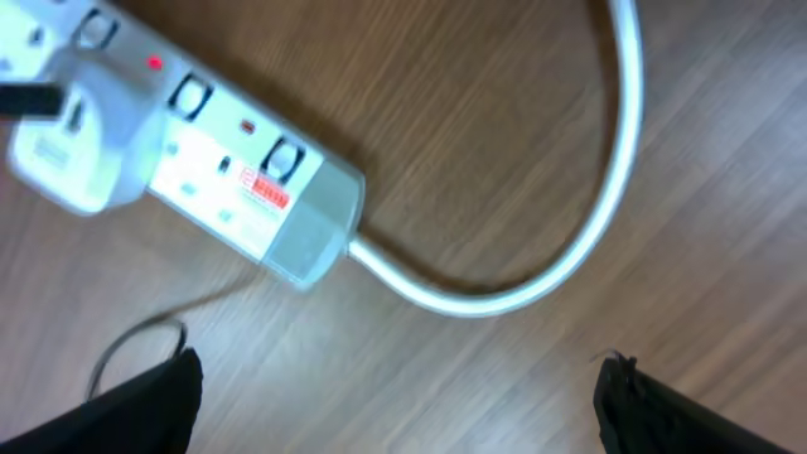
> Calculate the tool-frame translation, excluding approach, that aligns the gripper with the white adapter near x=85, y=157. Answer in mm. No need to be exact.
left by 136 and up by 26
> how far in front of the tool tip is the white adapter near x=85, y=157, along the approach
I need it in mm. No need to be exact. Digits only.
98
